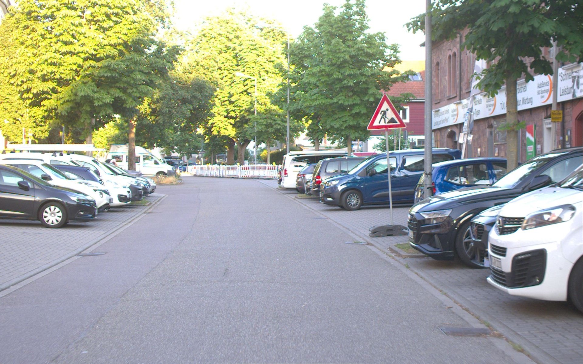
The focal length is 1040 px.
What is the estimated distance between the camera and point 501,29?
55.6 feet

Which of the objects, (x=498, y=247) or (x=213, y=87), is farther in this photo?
(x=213, y=87)

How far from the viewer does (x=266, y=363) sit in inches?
312

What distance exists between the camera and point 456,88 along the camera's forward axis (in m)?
52.2

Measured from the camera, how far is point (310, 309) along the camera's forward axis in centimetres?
1085

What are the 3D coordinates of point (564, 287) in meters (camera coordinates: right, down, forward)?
(2.62, 1.04, 9.92)

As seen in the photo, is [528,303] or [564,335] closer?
[564,335]

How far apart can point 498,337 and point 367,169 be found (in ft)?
75.7

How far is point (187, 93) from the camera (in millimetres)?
64923

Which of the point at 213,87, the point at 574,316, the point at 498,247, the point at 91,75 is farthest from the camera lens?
the point at 213,87

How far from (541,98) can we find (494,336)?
26140 mm

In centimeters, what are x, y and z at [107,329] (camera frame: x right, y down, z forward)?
(-168, 139, 960)

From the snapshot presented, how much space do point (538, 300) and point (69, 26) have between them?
26851 millimetres

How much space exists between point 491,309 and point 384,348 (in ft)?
9.29

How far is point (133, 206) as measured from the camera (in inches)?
1332

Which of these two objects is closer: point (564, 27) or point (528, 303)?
point (528, 303)

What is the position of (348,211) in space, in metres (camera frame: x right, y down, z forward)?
(1.73, 0.99, 30.83)

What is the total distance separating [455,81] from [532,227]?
43.0 metres

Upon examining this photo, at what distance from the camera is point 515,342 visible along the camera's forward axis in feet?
30.2

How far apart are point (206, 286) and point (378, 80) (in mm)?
29693

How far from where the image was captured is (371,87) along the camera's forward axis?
4305 centimetres

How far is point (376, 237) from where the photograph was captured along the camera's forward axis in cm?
2164

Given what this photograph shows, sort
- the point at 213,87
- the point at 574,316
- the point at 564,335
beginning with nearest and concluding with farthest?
1. the point at 564,335
2. the point at 574,316
3. the point at 213,87
